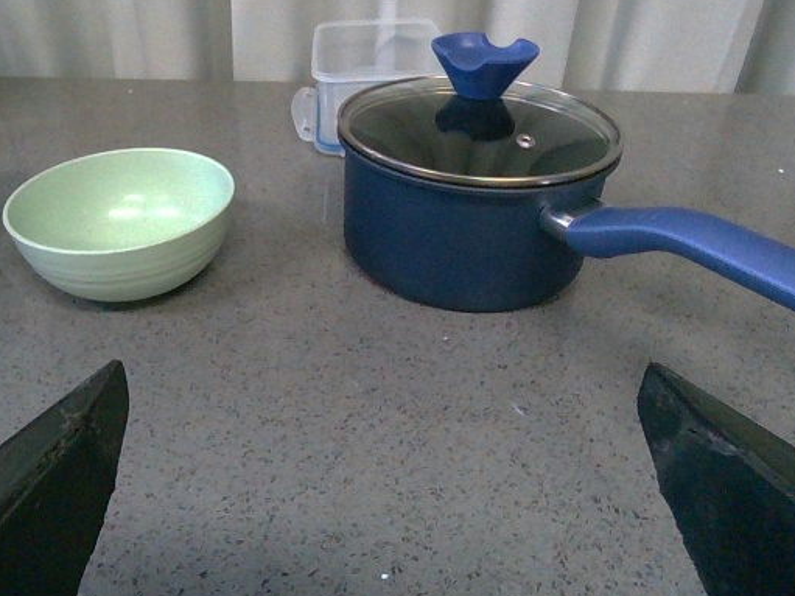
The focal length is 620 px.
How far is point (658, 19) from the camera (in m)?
0.695
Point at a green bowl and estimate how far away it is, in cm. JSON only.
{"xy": [122, 224], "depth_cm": 43.2}
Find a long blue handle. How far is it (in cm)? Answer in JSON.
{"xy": [778, 271], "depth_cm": 23.6}
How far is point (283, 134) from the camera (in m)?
0.611
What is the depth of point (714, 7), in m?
0.683
